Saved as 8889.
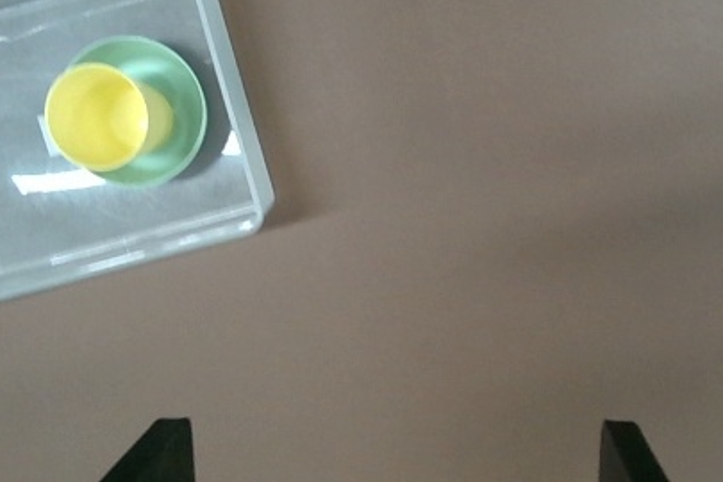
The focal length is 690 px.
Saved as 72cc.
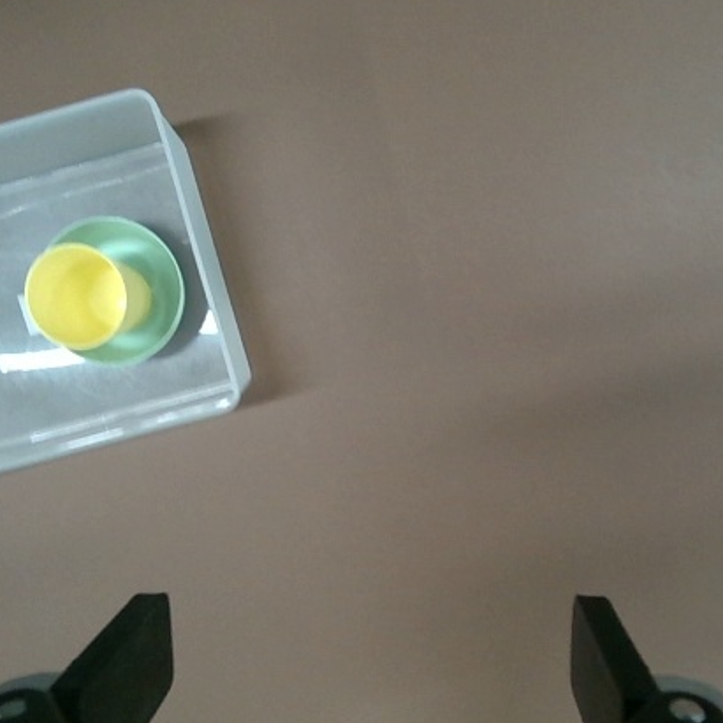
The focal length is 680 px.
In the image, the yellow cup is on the left.
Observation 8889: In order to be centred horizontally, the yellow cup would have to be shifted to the right.
